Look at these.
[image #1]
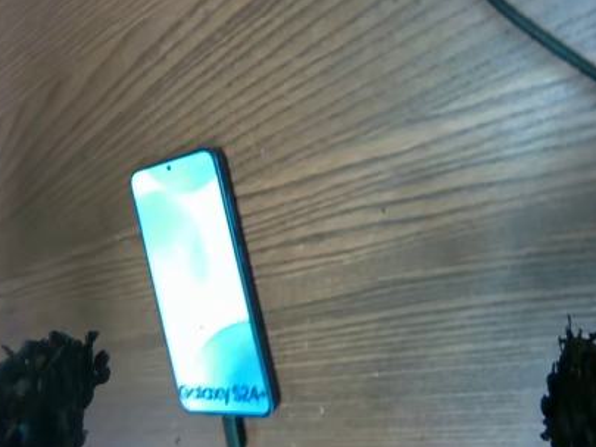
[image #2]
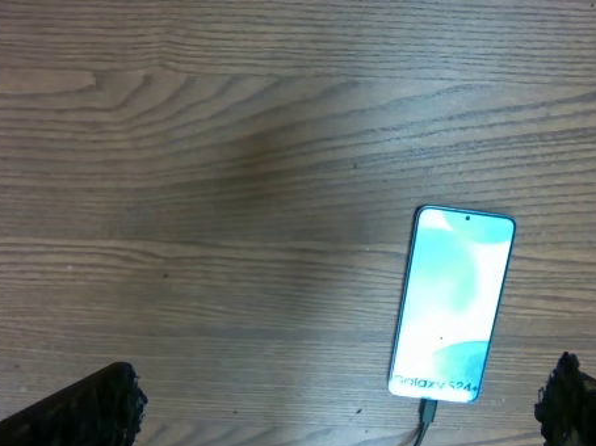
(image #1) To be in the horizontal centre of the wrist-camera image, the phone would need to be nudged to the right.
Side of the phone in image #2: right.
